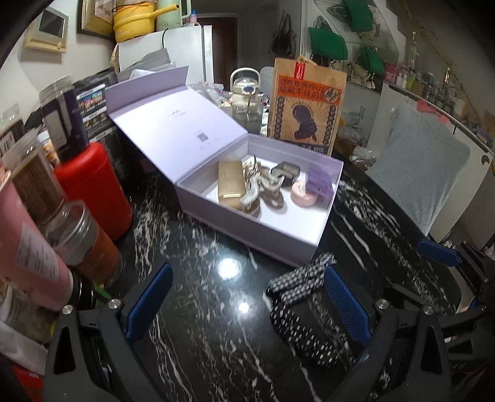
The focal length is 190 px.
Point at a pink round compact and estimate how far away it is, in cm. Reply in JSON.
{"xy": [299, 196], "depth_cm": 31.0}
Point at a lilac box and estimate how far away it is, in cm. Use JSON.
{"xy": [181, 131], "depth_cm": 31.8}
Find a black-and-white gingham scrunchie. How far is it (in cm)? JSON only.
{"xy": [287, 289], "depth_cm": 20.5}
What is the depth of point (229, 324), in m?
0.189
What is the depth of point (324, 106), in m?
0.330
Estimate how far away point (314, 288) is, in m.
0.205
